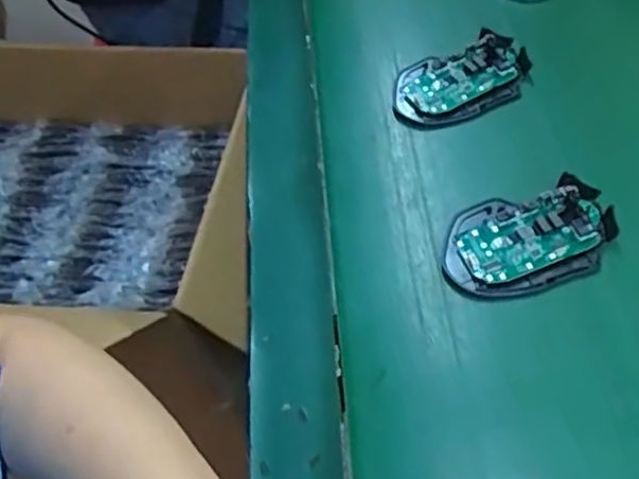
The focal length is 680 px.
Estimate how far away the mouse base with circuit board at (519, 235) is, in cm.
44.0
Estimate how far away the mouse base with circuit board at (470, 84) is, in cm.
53.4
